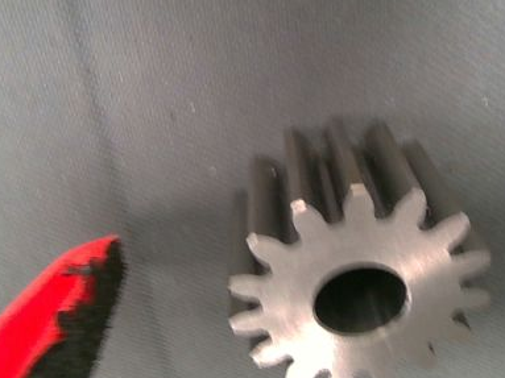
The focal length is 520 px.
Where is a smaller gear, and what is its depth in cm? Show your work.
Pixel: (354, 289)
Edge pixels: (251, 252), (487, 266)
Span in pixels = √((487 − 251)² + (266 − 252)²) = 236 px
True span ≈ 3.7 cm
Distance from the camera = focal length × true span ÷ span in pixels = 520 × 3.7 ÷ 236 = 8.2 cm
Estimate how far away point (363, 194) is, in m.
0.073
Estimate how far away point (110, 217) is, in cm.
10.2
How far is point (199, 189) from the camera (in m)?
0.101
